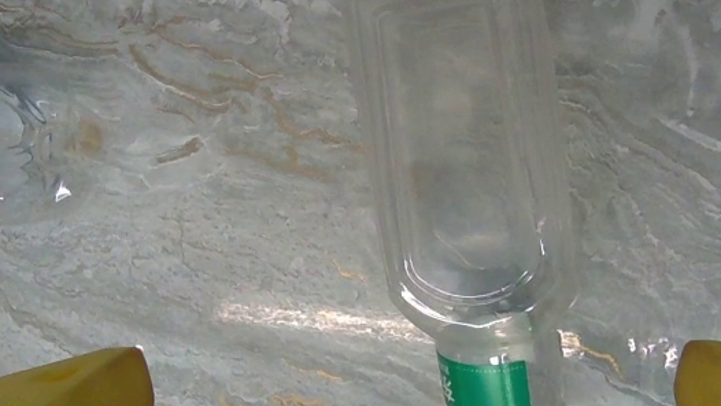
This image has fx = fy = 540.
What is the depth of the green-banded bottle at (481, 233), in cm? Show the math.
Physical span ≈ 7.2 cm
Edge pixels: (384, 247), (570, 221)
Apparent span = √((570 - 384)² + (247 - 221)²) = 188 px
Depth = focal length · physical span / apparent span = 540 · 7.2 / 188 = 20.7 cm
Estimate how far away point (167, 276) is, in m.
0.24
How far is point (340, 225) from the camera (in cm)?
21.6
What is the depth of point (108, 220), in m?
0.24
